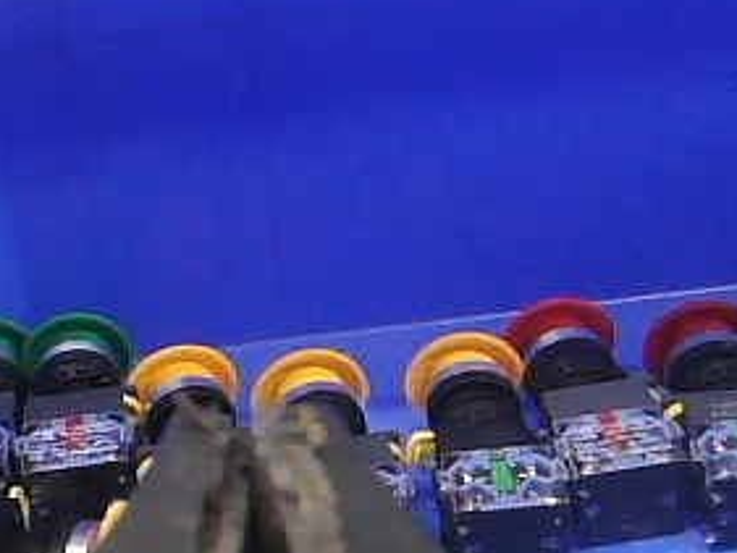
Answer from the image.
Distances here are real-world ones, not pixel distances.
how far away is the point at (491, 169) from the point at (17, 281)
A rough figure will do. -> Around 18 cm
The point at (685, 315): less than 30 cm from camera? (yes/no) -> No
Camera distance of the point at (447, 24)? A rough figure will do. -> Around 43 cm
